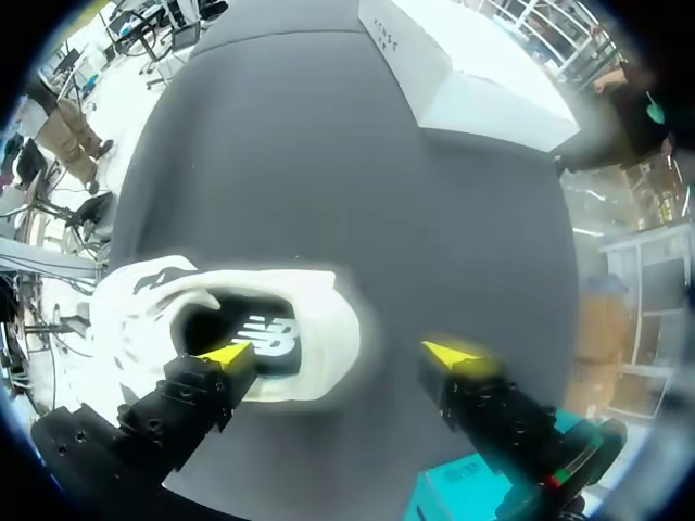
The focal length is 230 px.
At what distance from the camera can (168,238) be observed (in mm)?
195

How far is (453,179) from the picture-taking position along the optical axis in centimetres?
22.2

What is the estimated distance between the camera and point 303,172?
0.696 ft

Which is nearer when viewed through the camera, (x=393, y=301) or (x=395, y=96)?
(x=393, y=301)

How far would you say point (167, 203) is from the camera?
200 millimetres

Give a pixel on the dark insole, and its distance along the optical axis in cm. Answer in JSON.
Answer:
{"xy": [266, 340], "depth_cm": 14.5}

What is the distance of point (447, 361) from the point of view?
79mm

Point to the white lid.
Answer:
[479, 72]

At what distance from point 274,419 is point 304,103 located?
13.66 inches

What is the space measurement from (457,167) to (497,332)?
0.635 feet

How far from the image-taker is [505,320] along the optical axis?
0.20 meters

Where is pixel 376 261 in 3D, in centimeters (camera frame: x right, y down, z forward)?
(3.2, -0.1, 20.5)

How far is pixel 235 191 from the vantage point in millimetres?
206

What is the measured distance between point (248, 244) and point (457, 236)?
0.21 metres

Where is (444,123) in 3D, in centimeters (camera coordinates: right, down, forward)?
(12.6, -16.7, 21.9)

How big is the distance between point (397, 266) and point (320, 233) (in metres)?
0.08

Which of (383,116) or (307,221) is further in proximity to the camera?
(383,116)

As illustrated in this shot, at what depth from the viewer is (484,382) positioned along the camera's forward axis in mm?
61

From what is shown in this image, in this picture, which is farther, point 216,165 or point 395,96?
point 395,96
